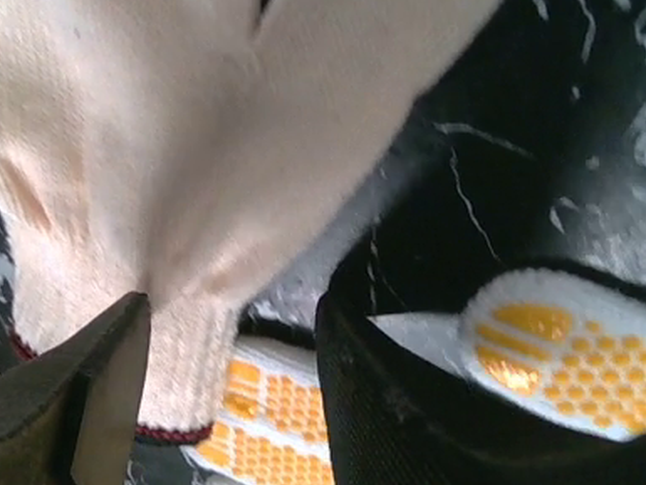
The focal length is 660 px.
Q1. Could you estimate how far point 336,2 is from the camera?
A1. ~11.0 cm

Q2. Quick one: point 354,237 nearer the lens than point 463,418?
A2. no

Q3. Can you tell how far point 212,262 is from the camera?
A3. ~14.1 cm

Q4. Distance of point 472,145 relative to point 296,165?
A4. ~3.3 cm

